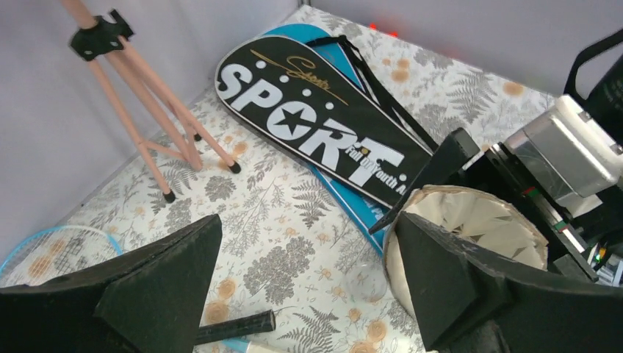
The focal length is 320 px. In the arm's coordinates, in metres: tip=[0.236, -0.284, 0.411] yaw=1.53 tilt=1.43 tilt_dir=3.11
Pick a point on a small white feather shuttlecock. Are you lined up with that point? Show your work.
Small white feather shuttlecock: at (461, 209)
Spot straight below the gripper: (333, 326)
Offset right in the picture ≈ 0.070 m
Offset up in the picture ≈ 0.002 m
Picture right, in the arm's axes = (cos(yaw), sin(yaw)) = (cos(1.53), sin(1.53)) = (0.041, 0.999)
Picture up, in the arm's axes = (-sin(yaw), cos(yaw)) = (-0.999, 0.041)
Move = offset right * picture right + offset up * picture up = 0.070 * (0.041, 0.999) + 0.002 * (-0.999, 0.041) = (0.001, 0.070) m
New position = tip + move = (0.236, -0.284) + (0.001, 0.070) = (0.237, -0.214) m
Length of the move = sqrt(0.001^2 + 0.070^2) = 0.070 m
Lined up (within 0.02 m)? 0.070 >= 0.02, so no
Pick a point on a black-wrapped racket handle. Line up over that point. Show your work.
Black-wrapped racket handle: at (256, 323)
Spot straight below the gripper: (333, 326)
Offset right in the picture ≈ -0.113 m
Offset up in the picture ≈ 0.000 m
Picture right, in the arm's axes = (cos(yaw), sin(yaw)) = (cos(1.53), sin(1.53)) = (0.041, 0.999)
Picture up, in the arm's axes = (-sin(yaw), cos(yaw)) = (-0.999, 0.041)
Move = offset right * picture right + offset up * picture up = -0.113 * (0.041, 0.999) + 0.000 * (-0.999, 0.041) = (-0.005, -0.113) m
New position = tip + move = (0.236, -0.284) + (-0.005, -0.113) = (0.231, -0.397) m
Length of the move = sqrt((-0.005)^2 + (-0.113)^2) = 0.113 m
Lined up before the move (within 0.02 m)? 0.113 >= 0.02, so no
